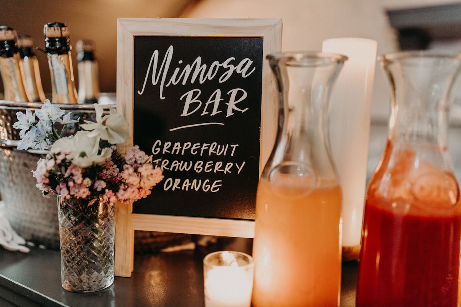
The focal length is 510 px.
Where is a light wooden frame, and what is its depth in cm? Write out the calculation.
Pixel: (127, 112)
Endpoints: (129, 276), (212, 20)
Span in pixels = √((212 − 129)² + (276 − 20)²) = 269 px
Physical span ≈ 35.7 cm
Distance from the camera = focal length × physical span ÷ span in pixels = 510 × 35.7 ÷ 269 = 67.7 cm
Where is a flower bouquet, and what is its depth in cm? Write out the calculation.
Pixel: (86, 186)
Endpoints: (69, 113), (101, 288)
Span in pixels = √((101 − 69)² + (288 − 113)²) = 178 px
Physical span ≈ 22.3 cm
Distance from the camera = focal length × physical span ÷ span in pixels = 510 × 22.3 ÷ 178 = 63.9 cm
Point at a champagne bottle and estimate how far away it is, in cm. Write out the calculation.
Pixel: (60, 63)
Endpoints: (54, 22), (65, 103)
Span in pixels = √((65 − 54)² + (103 − 22)²) = 82 px
Physical span ≈ 11.8 cm
Distance from the camera = focal length × physical span ÷ span in pixels = 510 × 11.8 ÷ 82 = 73.4 cm
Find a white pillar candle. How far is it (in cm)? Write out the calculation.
Pixel: (352, 128)
Endpoints: (353, 37), (357, 256)
Span in pixels = √((357 − 353)² + (256 − 37)²) = 219 px
Physical span ≈ 29.3 cm
Distance from the camera = focal length × physical span ÷ span in pixels = 510 × 29.3 ÷ 219 = 68.2 cm
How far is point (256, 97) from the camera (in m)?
0.657
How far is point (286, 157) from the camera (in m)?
0.579
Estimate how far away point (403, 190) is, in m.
0.538
